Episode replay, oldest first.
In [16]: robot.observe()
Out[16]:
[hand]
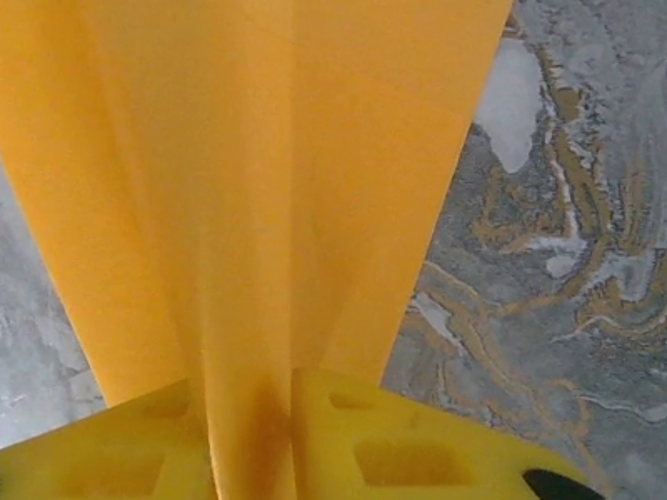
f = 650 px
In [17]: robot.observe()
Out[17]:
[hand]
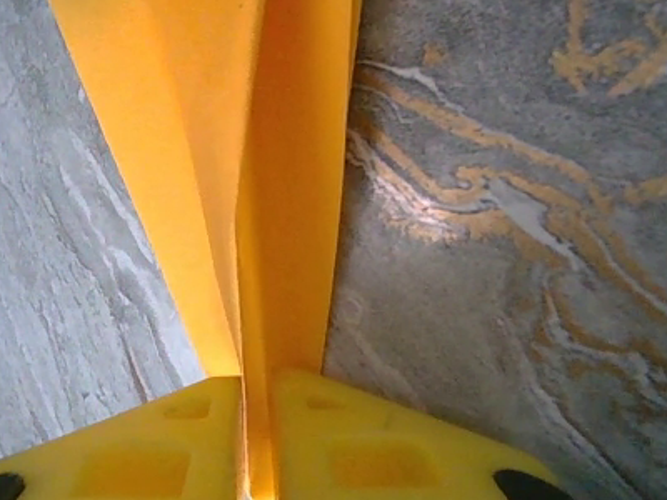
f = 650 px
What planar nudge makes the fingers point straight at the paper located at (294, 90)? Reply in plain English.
The horizontal and vertical correction to target the paper located at (294, 90) is 0.4 cm right and 4.6 cm up.
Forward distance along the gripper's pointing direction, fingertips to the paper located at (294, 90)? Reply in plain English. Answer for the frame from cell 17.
Along the tool axis, the paper located at (294, 90) sits beyond the tool tip by 0.5 cm.
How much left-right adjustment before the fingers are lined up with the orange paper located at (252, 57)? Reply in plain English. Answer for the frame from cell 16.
The left-right offset of the orange paper located at (252, 57) with respect to the end effector is 0.1 cm left.
